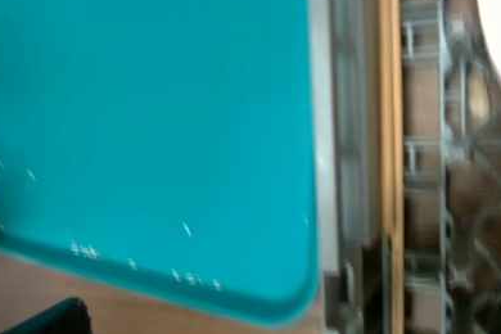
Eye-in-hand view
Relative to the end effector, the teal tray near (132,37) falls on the left.
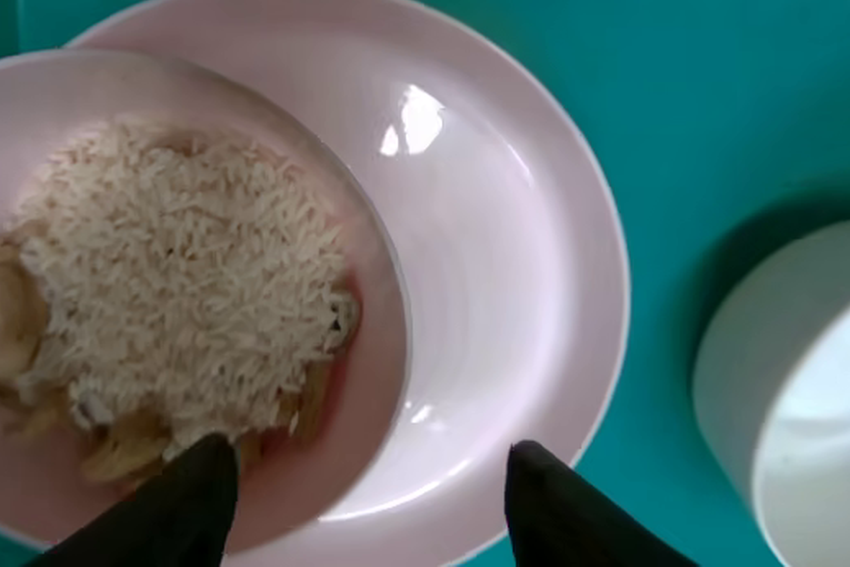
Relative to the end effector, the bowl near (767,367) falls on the right.
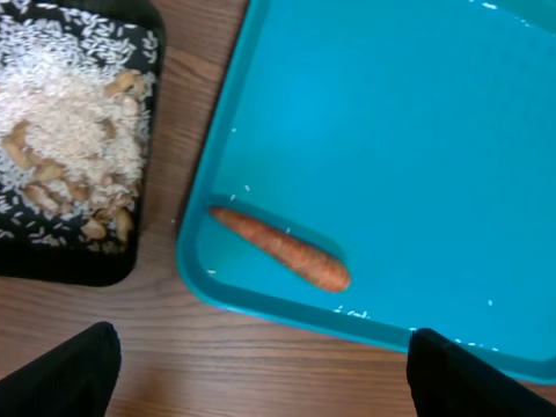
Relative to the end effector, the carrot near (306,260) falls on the right.
